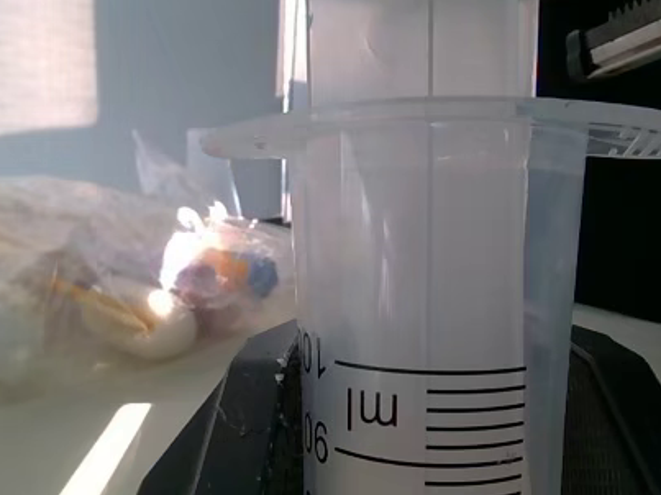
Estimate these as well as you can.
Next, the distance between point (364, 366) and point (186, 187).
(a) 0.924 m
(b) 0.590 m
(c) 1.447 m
b
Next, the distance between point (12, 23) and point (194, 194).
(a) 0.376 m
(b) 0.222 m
a
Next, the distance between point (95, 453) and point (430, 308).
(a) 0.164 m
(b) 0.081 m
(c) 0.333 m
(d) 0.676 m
c
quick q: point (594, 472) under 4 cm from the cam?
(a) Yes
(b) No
b
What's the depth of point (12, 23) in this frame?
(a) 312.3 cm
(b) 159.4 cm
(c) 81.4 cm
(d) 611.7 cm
c
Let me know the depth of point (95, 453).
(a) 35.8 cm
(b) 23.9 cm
a
